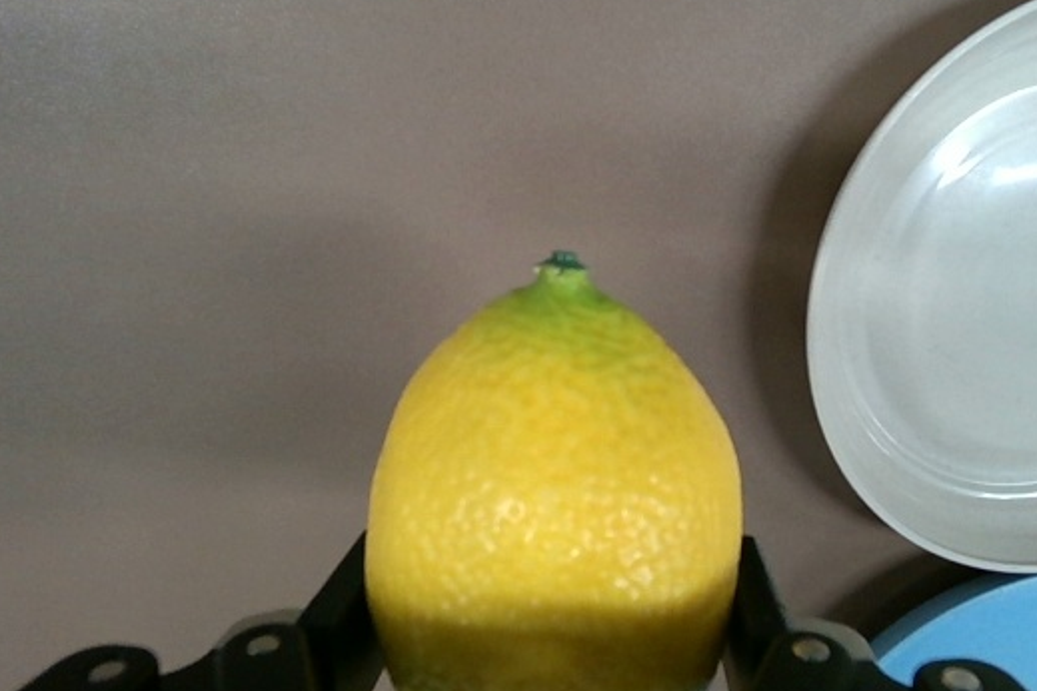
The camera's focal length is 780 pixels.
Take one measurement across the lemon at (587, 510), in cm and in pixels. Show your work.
Real span ~ 5.9 cm
Opposite edges: (370, 510), (740, 510)
Apparent span = 740 - 370 = 370 px
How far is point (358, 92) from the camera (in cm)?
22.6
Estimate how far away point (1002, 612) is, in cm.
30.1
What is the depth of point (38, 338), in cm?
23.1
